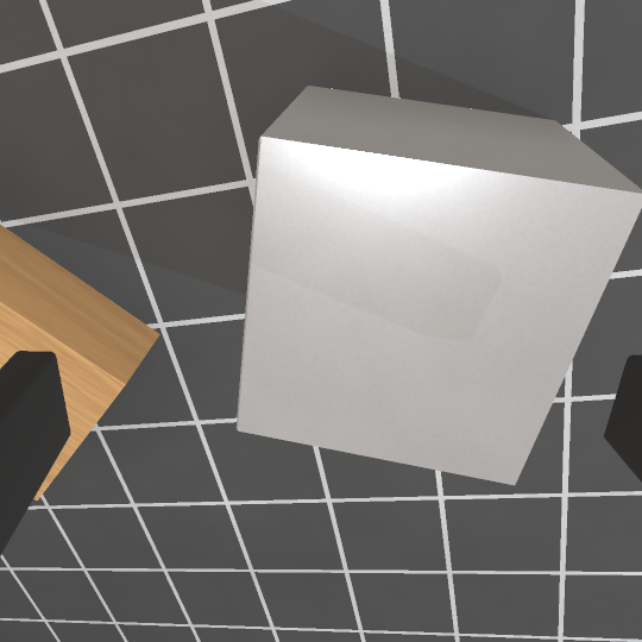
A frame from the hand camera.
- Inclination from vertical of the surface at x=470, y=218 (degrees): 90°
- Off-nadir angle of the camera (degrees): 31°
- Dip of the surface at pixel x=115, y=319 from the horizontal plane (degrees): 90°
